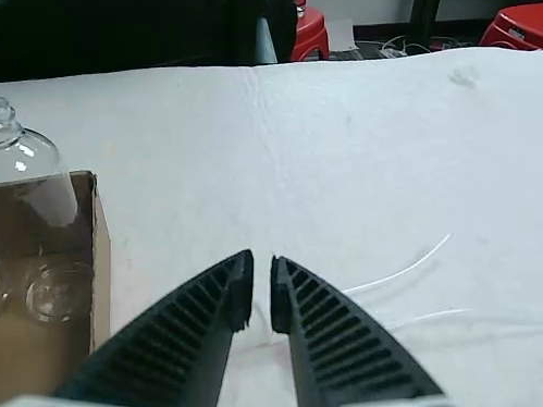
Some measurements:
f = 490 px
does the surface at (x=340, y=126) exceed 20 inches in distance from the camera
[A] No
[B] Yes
[A]
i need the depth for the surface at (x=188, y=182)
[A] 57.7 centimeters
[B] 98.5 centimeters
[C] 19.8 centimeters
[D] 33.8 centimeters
[D]
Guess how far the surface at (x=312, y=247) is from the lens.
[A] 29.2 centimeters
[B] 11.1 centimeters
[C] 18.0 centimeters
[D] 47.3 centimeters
[A]
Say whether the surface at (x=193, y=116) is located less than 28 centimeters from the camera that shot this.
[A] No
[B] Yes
[A]
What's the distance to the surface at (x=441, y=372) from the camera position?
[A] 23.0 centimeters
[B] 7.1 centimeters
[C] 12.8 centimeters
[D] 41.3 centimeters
[A]
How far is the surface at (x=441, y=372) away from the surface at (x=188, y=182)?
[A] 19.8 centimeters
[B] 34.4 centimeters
[A]
